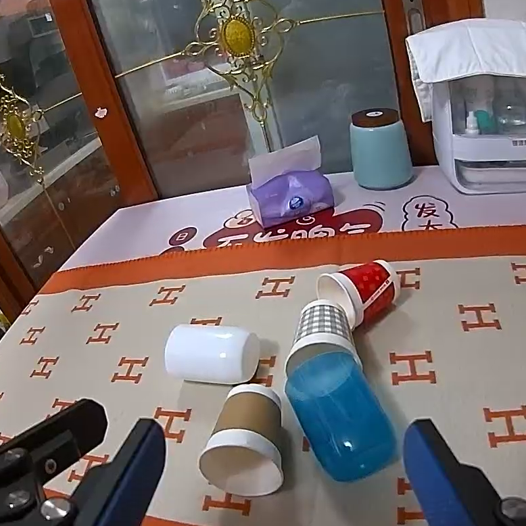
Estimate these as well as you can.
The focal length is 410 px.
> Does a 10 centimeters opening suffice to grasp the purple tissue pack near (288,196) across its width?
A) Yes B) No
A
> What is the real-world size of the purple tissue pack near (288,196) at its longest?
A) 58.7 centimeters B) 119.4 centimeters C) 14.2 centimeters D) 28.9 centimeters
C
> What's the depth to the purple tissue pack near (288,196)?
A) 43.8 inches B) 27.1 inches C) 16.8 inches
B
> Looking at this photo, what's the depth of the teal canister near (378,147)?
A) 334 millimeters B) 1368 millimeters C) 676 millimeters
C
